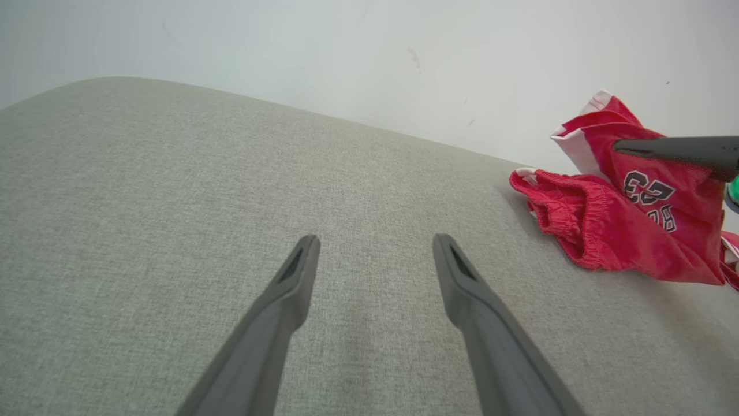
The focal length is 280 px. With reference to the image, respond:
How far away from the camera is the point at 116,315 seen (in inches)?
5.00

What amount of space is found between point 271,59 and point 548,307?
0.523 m

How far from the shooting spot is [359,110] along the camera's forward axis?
0.546 meters

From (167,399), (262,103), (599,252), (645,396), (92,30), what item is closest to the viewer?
(167,399)

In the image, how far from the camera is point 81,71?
0.490m

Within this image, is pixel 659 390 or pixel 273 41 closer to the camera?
pixel 659 390

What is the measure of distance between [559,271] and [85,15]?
755mm

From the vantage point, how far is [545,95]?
21.56 inches

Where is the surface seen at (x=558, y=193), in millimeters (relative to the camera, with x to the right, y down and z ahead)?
(169, -5, 247)

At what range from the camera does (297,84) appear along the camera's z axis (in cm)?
51.3

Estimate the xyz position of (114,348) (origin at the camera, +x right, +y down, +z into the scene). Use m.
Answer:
(-0.109, 0.065, 0.117)

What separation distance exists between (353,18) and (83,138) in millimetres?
399

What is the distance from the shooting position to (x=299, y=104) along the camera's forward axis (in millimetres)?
534

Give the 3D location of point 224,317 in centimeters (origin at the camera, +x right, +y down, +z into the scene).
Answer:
(-7.1, 5.9, 14.0)

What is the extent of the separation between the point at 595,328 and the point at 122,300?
0.291 metres

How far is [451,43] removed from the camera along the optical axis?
0.486 metres

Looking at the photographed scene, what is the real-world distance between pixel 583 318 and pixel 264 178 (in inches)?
10.33

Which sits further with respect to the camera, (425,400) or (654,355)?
(654,355)

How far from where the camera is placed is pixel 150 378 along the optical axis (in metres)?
0.113

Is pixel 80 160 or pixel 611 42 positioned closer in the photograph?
pixel 80 160

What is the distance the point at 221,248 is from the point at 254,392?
129 mm

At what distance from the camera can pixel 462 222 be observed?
0.243m

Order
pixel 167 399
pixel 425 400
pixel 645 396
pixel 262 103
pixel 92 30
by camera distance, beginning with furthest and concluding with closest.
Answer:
pixel 92 30, pixel 262 103, pixel 645 396, pixel 425 400, pixel 167 399
